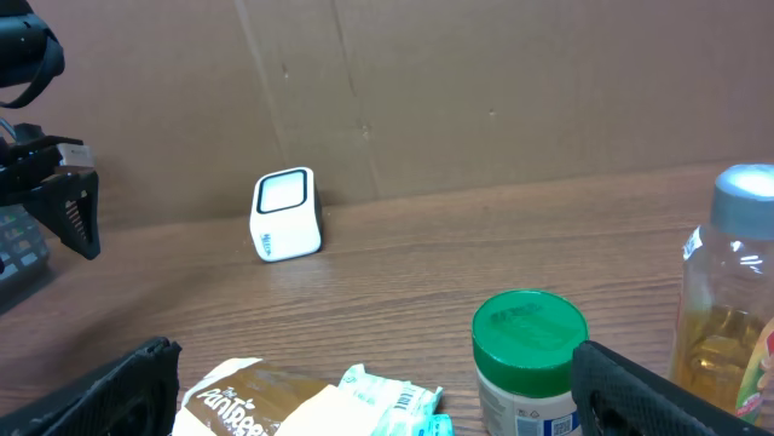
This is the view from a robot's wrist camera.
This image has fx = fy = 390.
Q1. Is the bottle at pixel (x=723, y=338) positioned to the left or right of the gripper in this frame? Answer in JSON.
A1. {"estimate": "right"}

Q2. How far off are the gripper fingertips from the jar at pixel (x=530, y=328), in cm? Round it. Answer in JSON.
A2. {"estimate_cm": 16}

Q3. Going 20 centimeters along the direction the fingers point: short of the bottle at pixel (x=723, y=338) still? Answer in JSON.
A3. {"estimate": false}

